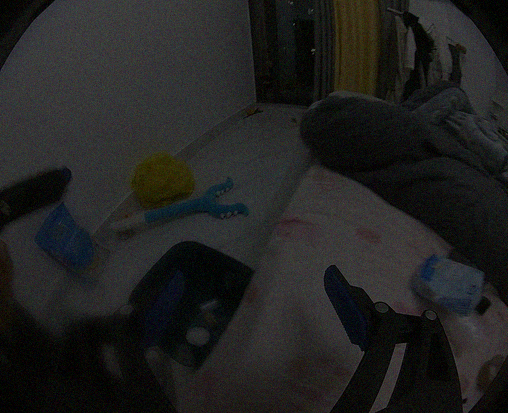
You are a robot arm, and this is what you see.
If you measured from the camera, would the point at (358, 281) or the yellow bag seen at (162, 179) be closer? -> point at (358, 281)
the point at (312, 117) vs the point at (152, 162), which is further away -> point at (152, 162)
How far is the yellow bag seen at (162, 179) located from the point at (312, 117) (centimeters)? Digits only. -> 81.0
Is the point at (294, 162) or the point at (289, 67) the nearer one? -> point at (294, 162)
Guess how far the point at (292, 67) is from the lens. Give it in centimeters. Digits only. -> 174.6
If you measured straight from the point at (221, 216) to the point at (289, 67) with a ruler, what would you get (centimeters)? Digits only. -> 202.1
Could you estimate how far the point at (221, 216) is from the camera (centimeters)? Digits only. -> 83.8
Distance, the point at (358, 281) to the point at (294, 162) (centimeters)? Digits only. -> 107.8
